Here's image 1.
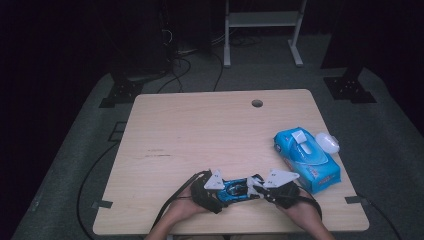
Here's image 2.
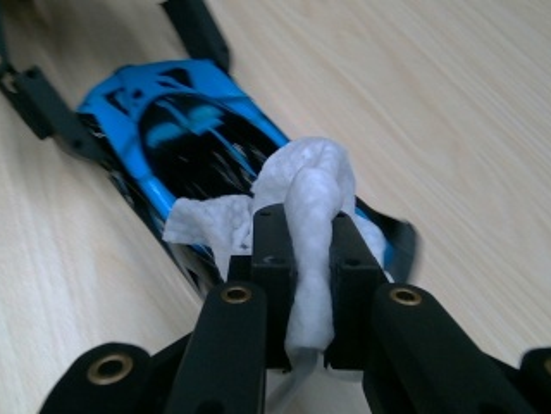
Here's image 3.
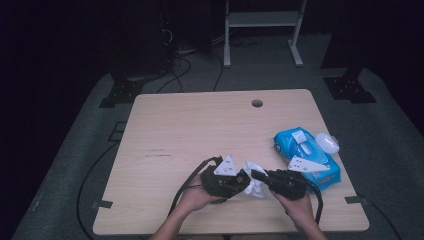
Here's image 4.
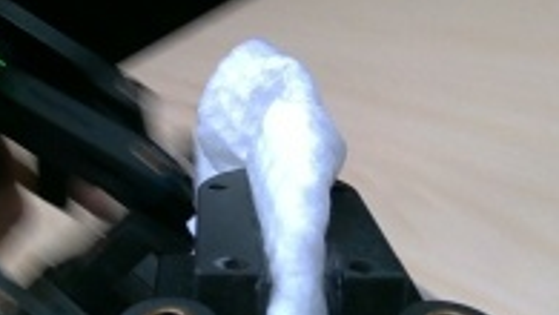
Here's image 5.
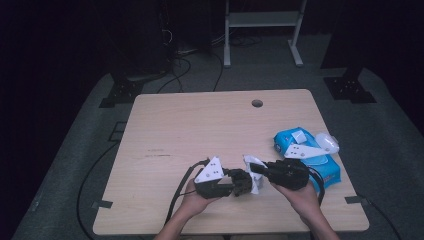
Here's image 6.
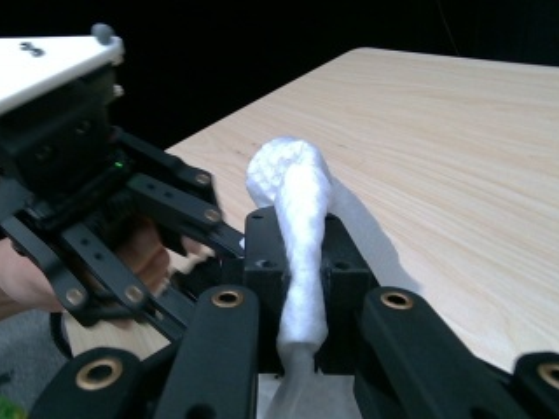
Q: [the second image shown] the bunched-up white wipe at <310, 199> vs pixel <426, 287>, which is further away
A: Looking at the bunched-up white wipe at <310, 199> and pixel <426, 287>, the one further back is pixel <426, 287>.
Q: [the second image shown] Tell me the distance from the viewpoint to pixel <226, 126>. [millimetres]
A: The photo places pixel <226, 126> at a depth of 150 mm.
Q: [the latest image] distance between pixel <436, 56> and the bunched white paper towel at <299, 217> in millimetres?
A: The distance from pixel <436, 56> to the bunched white paper towel at <299, 217> is 592 mm.
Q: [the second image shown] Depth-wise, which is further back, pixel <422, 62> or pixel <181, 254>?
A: As for pixel <422, 62> and pixel <181, 254>, the farther away is pixel <422, 62>.
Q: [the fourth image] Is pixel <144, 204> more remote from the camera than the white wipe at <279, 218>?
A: yes
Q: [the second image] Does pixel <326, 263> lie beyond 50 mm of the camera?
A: yes
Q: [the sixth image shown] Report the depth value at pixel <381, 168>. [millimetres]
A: The z-distance from the camera to pixel <381, 168> is 399 mm.
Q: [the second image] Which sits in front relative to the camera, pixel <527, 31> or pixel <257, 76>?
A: For pixel <527, 31> versus pixel <257, 76>, closer to the camera is pixel <257, 76>.
